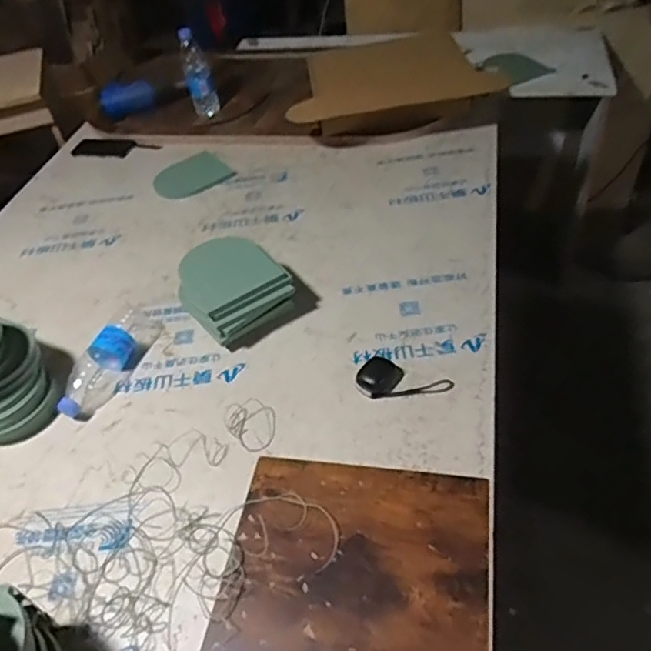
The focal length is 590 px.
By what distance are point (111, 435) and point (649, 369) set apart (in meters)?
1.920

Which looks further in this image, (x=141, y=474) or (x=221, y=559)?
(x=141, y=474)

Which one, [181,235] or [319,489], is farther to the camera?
[181,235]

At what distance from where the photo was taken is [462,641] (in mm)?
660

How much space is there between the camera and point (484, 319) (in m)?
1.003

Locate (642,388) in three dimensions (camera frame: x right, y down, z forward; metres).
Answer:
(1.119, 0.222, 2.100)

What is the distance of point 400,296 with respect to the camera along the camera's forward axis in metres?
1.067

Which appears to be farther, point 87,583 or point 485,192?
point 485,192

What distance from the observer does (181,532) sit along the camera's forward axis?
79.0 centimetres

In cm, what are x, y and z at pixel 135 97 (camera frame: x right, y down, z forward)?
(-51.9, -62.2, 162.0)

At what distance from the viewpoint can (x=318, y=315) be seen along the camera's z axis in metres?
1.048

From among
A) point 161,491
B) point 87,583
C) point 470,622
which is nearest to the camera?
point 470,622

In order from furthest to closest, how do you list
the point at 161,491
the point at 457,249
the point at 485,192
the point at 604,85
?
the point at 604,85 > the point at 485,192 > the point at 457,249 > the point at 161,491

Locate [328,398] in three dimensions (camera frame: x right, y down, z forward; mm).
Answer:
(5, 114, 926)

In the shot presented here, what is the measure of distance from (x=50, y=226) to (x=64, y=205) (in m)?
0.078

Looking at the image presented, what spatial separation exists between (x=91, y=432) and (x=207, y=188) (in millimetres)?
678

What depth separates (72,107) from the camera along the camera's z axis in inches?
65.06

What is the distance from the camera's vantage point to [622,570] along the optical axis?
143.4 centimetres

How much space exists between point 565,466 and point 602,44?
1.434 meters

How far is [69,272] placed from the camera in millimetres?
1219

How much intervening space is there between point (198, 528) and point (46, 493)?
245mm

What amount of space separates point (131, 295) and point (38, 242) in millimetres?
325

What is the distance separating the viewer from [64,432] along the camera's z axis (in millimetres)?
942
